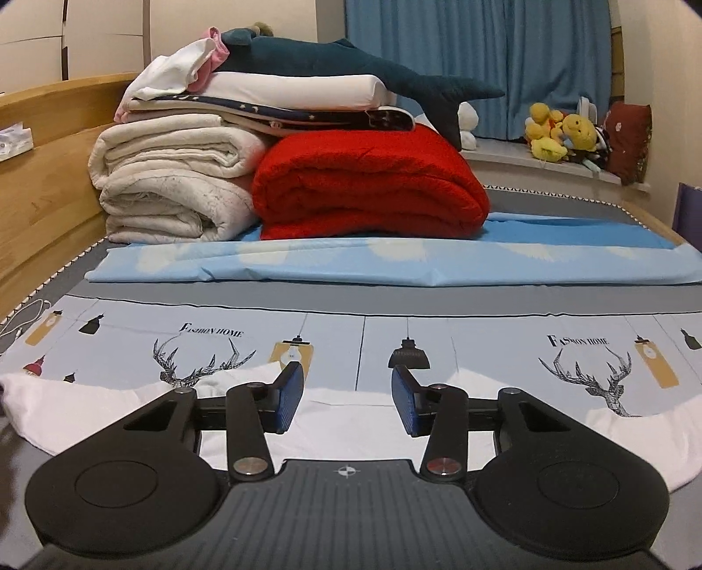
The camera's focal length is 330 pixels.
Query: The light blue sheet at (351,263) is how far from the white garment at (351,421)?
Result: 364 mm
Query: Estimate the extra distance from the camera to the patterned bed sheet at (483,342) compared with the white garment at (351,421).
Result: 101 mm
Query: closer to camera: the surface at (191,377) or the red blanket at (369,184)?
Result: The surface at (191,377)
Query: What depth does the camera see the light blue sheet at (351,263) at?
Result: 663 mm
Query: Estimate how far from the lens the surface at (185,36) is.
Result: 970 mm
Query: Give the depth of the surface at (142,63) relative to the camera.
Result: 999 mm
